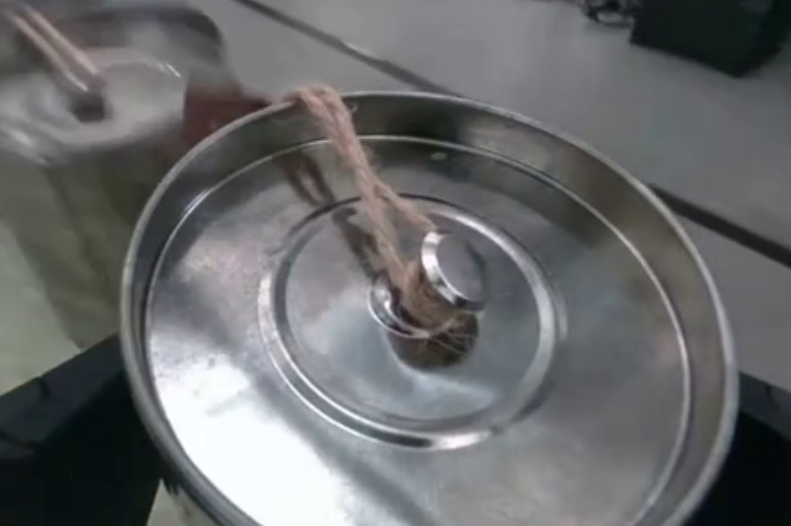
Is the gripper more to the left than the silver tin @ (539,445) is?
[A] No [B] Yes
[B]

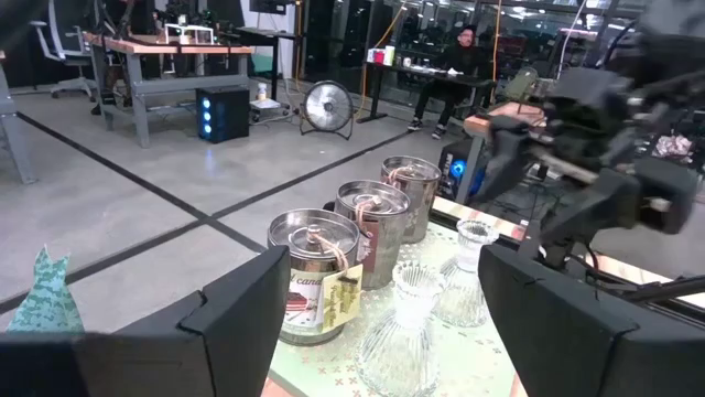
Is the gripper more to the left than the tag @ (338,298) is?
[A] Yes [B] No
[B]

